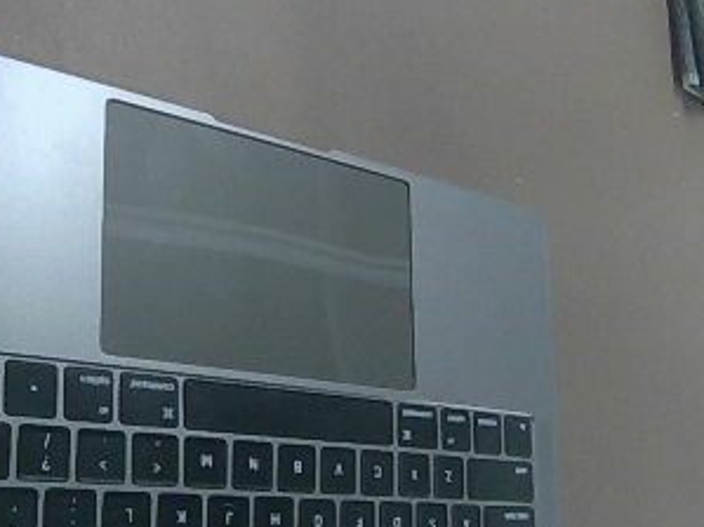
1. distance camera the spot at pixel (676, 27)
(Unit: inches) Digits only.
24.3
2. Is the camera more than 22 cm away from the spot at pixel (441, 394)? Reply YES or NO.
YES
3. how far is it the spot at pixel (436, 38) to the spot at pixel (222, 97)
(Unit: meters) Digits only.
0.124
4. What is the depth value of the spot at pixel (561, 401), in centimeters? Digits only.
49.4
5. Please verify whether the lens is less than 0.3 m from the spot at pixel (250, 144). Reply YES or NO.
NO
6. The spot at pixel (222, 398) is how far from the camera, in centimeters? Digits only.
36.2
